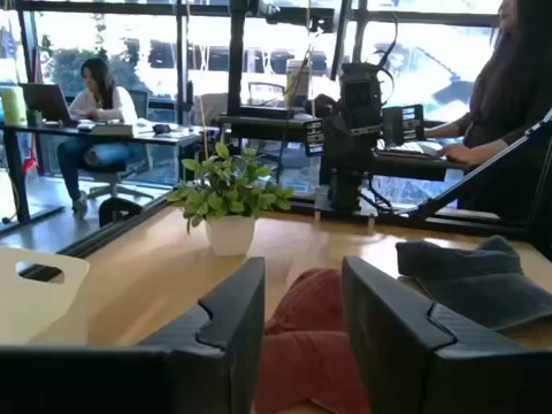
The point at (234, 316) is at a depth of 0.07 meters.
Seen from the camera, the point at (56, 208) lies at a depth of 3.22 meters.
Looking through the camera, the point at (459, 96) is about 3.09 meters away.
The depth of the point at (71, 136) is 2.15 meters.
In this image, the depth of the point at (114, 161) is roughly 3.13 meters.
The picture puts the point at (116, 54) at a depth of 3.43 meters.
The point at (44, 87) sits 2.48 meters from the camera.
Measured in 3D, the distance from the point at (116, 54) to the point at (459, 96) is 3.06 meters.
